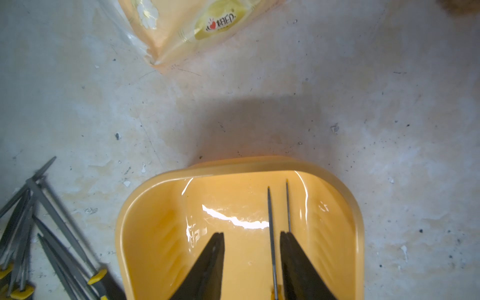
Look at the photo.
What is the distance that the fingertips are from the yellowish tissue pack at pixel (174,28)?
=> 139 mm in a straight line.
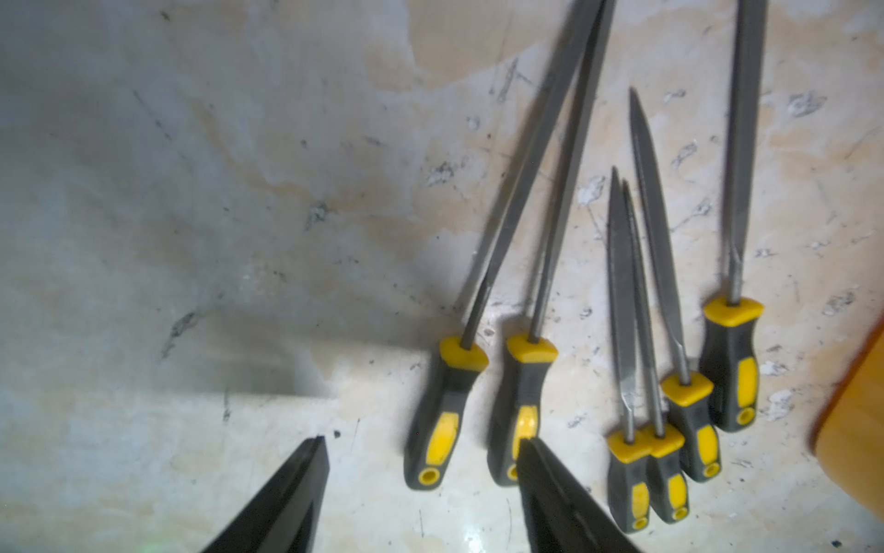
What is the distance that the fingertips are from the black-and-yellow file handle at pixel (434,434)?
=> 15 mm in a straight line.
